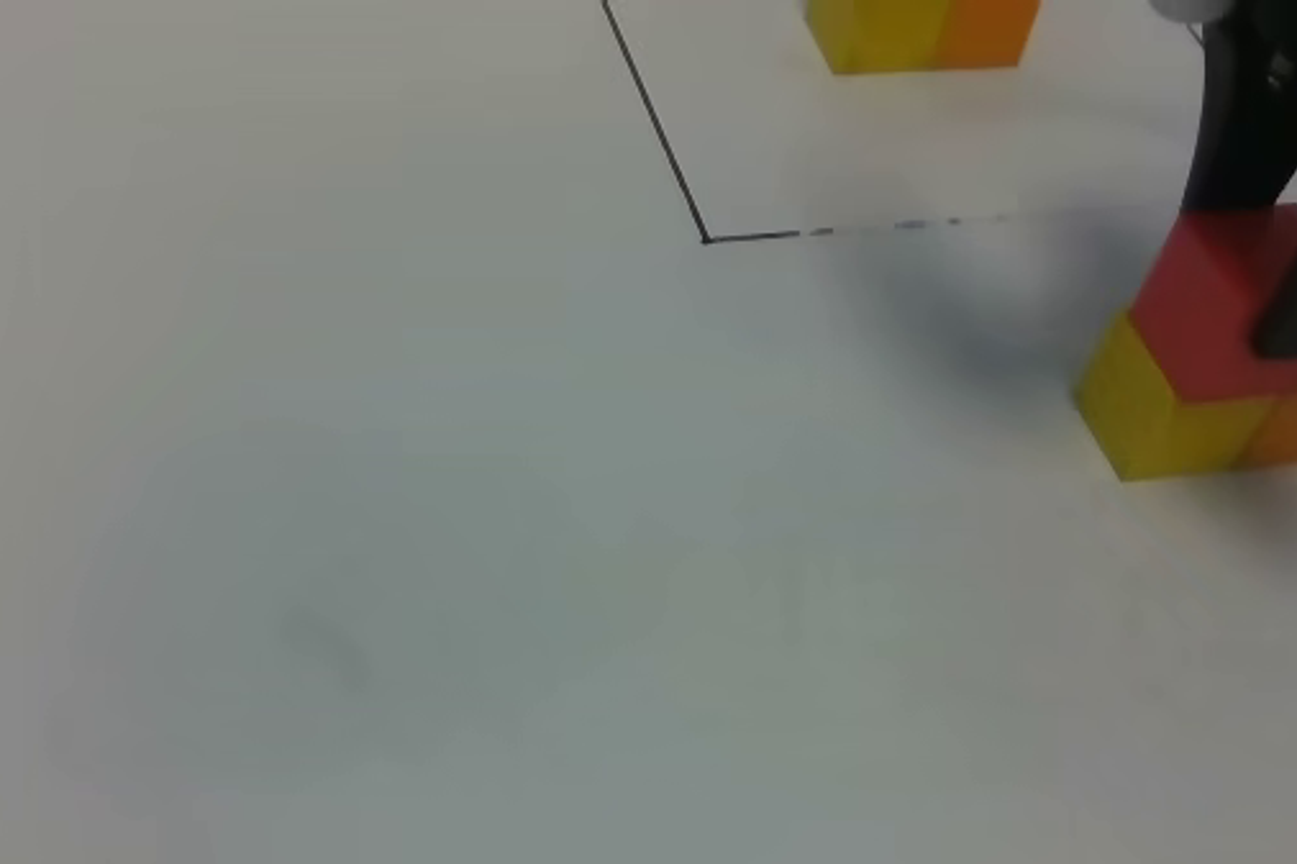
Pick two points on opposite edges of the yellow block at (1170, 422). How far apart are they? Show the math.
Physical size ≈ 5.1 cm
Edge pixels: (1086, 374), (1235, 460)
Size in the image = √((1235 - 1086)² + (460 - 374)²) = 172 px
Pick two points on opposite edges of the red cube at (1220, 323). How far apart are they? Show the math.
Physical size ≈ 5.2 cm
Edge pixels: (1216, 213), (1223, 398)
Size in the image = √((1223 - 1216)² + (398 - 213)²) = 185 px
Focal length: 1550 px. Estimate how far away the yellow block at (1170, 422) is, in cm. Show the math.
Depth = focal length · physical size / size in the image = 1550 · 5.1 / 172 = 46.0 cm
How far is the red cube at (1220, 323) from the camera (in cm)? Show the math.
Depth = focal length · physical size / size in the image = 1550 · 5.2 / 185 = 43.6 cm
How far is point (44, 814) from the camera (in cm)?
39.5
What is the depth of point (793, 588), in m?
0.451
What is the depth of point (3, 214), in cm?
53.0
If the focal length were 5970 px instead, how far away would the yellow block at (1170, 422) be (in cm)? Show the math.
Depth = focal length · physical size / size in the image = 5970 · 5.1 / 172 = 177.0 cm
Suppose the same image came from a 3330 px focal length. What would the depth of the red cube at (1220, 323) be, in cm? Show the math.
Depth = focal length · physical size / size in the image = 3330 · 5.2 / 185 = 93.6 cm
